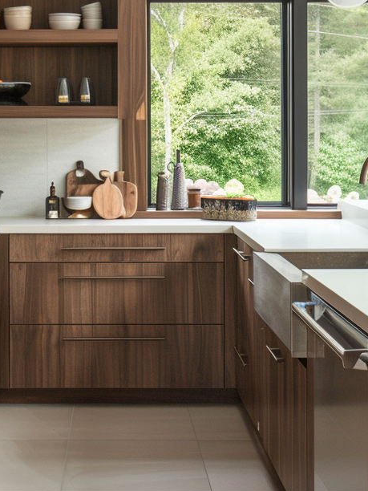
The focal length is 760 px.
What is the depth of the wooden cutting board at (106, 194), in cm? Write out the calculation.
Opposite edges: (108, 171), (108, 218)
Physical span ≈ 25.2 cm
Apparent span = 218 - 171 = 47 px
Distance from the camera = focal length · physical span / apparent span = 760 · 25.2 / 47 = 407.5 cm
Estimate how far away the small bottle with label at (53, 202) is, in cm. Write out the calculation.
Opposite edges: (52, 181), (52, 219)
Physical span ≈ 19.8 cm
Apparent span = 219 - 181 = 38 px
Distance from the camera = focal length · physical span / apparent span = 760 · 19.8 / 38 = 396.0 cm
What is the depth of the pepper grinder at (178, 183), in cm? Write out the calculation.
Opposite edges: (178, 149), (174, 210)
Physical span ≈ 33.2 cm
Apparent span = √((178 - 174)² + (210 - 149)²) = 61 px
Distance from the camera = focal length · physical span / apparent span = 760 · 33.2 / 61 = 413.6 cm
